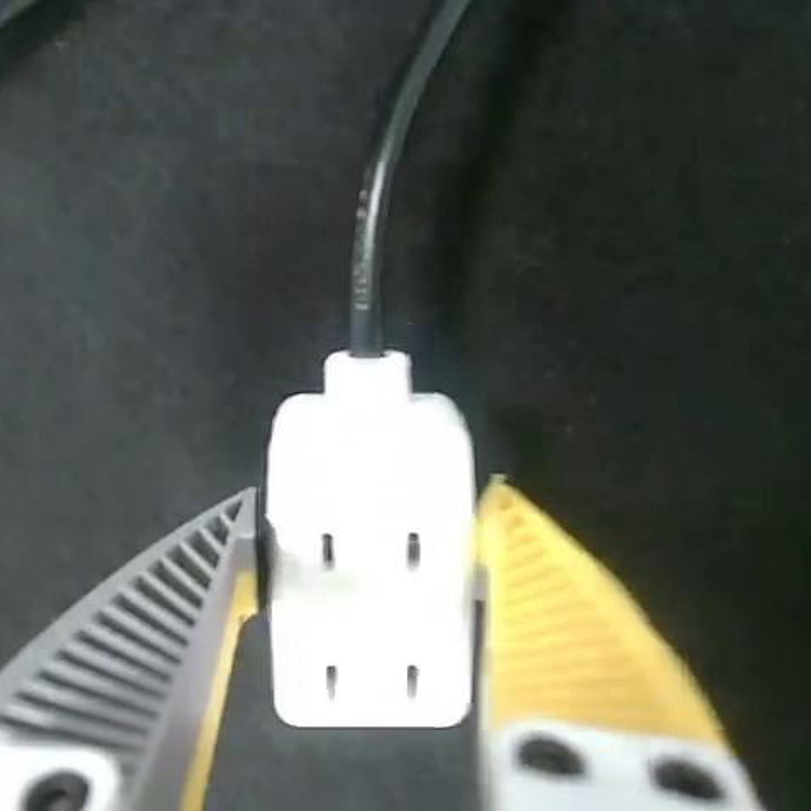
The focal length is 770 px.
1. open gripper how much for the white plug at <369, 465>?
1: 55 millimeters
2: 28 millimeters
2
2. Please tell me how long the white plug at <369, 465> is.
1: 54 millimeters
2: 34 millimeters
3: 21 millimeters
1
